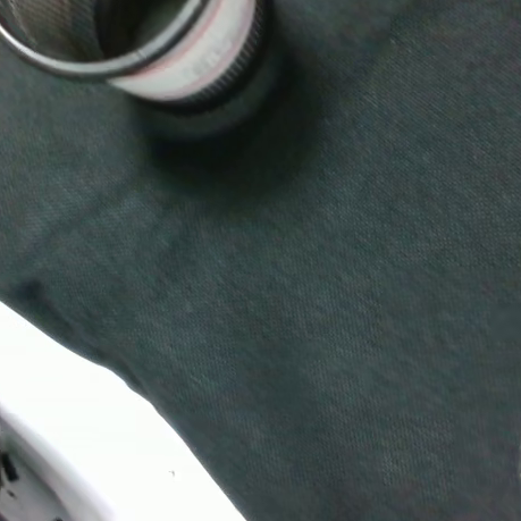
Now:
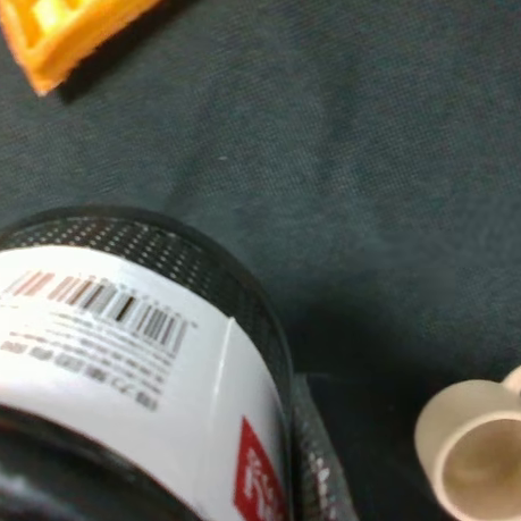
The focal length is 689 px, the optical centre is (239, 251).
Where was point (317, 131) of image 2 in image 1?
out of view
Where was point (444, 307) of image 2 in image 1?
out of view
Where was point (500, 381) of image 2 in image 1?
out of view
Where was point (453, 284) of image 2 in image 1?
out of view
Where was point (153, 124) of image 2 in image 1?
out of view
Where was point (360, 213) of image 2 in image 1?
out of view
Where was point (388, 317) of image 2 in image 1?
out of view
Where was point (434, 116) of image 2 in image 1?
out of view
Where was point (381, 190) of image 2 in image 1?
out of view
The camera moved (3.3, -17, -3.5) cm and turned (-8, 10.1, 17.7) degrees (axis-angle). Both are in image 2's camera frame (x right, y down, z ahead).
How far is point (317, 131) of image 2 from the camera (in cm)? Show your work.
Same point in image 1: out of view, so can't triangulate
Depth by eye: about 29.6 cm
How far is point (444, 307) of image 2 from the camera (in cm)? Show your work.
Same point in image 1: out of view, so can't triangulate
Depth by eye: about 31.5 cm
